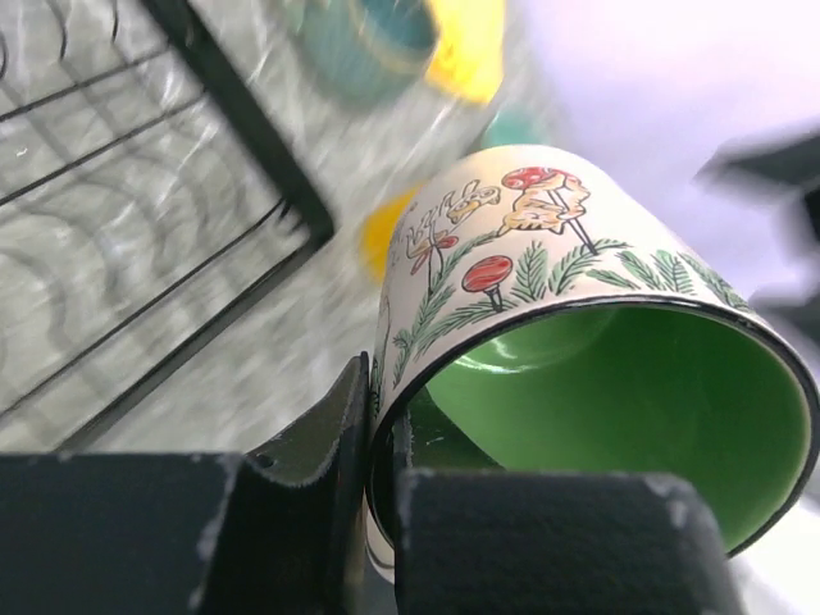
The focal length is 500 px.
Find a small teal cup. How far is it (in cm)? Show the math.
Position in the image: (368, 48)
Endpoints: (303, 53), (432, 53)
Apparent span = 432 - 303 = 129 px
Physical span ≈ 10.7 cm
Depth = focal length * physical span / apparent span = 500 * 10.7 / 129 = 41.5 cm
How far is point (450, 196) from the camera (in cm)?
13.7
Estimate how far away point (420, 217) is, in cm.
14.1
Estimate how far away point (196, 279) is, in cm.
35.5
